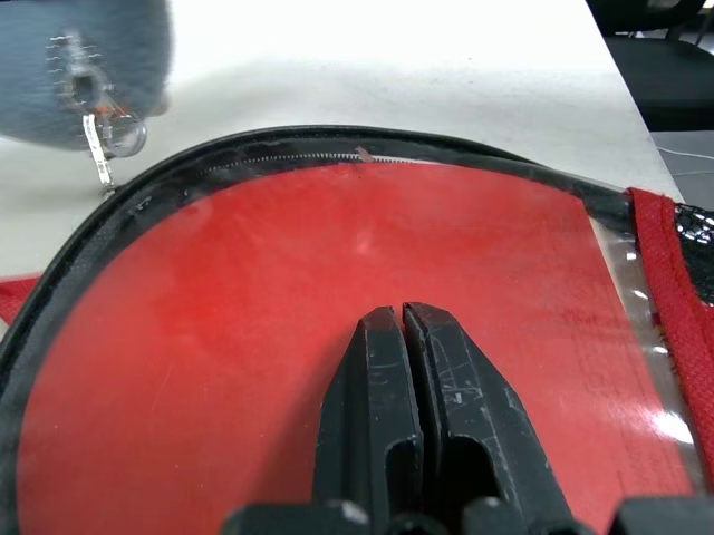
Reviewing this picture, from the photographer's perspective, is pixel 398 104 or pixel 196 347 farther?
pixel 398 104

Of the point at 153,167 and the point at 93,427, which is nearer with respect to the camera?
the point at 93,427

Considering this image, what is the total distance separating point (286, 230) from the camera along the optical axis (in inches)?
5.01

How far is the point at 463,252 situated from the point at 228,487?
8.2cm

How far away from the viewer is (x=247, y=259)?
0.120 meters

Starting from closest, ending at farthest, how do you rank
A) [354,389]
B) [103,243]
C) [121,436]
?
[354,389], [121,436], [103,243]

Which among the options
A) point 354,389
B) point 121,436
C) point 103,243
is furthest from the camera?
point 103,243

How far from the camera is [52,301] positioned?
108 mm

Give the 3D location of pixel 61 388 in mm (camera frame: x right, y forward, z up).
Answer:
(-65, 95, -26)

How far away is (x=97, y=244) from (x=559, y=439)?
0.410 ft

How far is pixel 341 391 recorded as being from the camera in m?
0.071

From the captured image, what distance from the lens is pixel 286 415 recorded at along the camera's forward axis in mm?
93

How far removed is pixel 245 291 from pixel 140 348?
2.8cm

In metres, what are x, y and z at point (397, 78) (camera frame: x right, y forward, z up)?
(0.021, 0.223, 0.098)

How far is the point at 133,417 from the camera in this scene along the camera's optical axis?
9.2cm

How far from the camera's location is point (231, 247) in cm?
12.2

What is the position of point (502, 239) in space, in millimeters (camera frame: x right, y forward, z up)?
(42, 126, 9)

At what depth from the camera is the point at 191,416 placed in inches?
3.64

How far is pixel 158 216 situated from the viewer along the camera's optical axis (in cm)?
13.0

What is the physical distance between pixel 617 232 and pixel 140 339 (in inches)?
5.30

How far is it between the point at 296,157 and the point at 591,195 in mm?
95

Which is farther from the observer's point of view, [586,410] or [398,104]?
[398,104]
